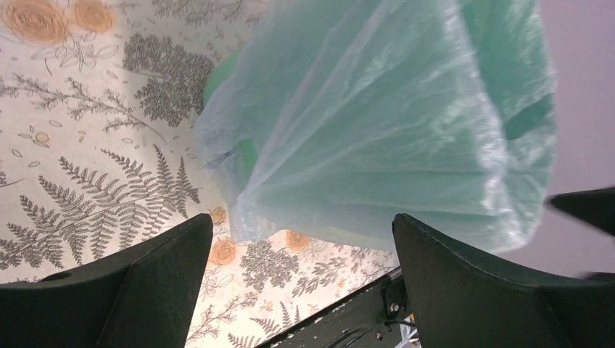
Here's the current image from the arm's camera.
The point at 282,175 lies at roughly 8.4 in from the camera.
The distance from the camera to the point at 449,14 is 5.0 in.
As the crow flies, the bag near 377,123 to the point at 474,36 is 7.7 in.
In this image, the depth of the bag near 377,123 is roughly 6.3 in.
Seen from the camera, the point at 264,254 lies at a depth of 14.4 in.
